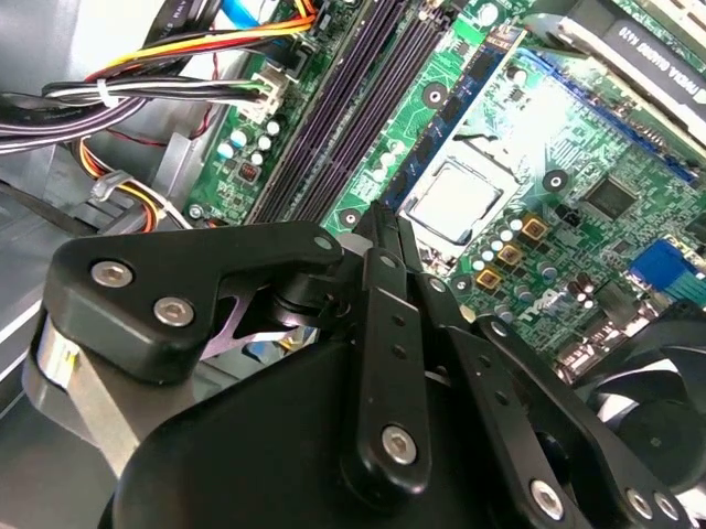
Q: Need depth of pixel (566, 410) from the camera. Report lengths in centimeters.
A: 9.8 centimetres
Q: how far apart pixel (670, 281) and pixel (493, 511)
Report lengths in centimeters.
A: 20.0 centimetres
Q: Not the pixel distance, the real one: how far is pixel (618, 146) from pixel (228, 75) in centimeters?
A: 19.0 centimetres
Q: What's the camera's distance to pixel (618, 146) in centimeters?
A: 20.7 centimetres
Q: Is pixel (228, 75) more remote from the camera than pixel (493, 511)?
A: Yep
